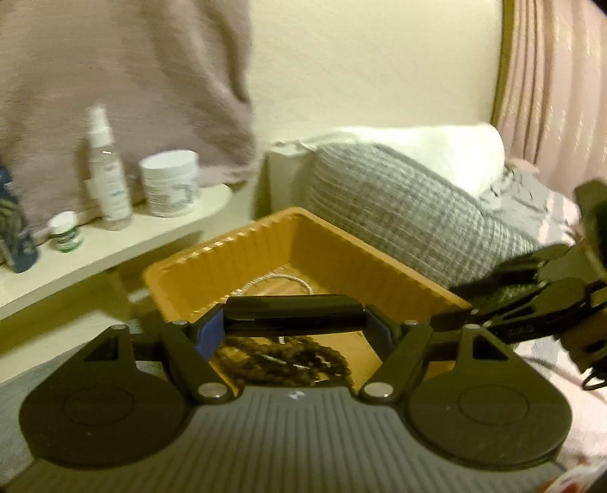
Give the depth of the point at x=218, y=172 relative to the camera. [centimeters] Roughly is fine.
36 cm

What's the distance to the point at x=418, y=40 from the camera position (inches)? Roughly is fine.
24 in

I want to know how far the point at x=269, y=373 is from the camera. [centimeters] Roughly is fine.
21 cm

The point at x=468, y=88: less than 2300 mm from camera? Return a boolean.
True

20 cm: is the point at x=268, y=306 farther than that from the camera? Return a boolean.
False

